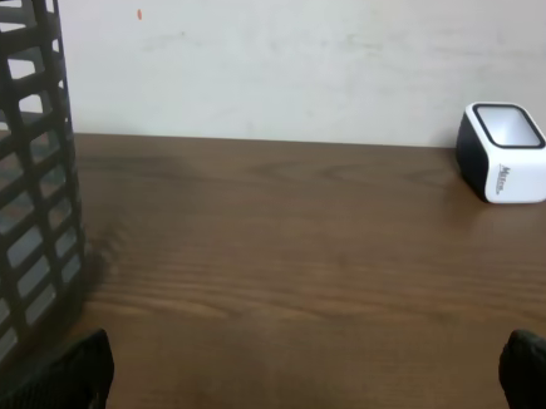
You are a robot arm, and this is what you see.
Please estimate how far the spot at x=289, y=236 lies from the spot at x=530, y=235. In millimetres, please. It comes to 262 mm.
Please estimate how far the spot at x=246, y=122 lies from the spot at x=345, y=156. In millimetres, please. It comes to 148 mm.
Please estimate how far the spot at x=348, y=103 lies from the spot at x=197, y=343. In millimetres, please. It comes to 394 mm.
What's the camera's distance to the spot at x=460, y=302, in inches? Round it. 13 in or so.
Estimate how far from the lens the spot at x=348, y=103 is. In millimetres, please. Somewhere near 565 mm.
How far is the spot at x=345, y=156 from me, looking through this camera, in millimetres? That's 564 mm.
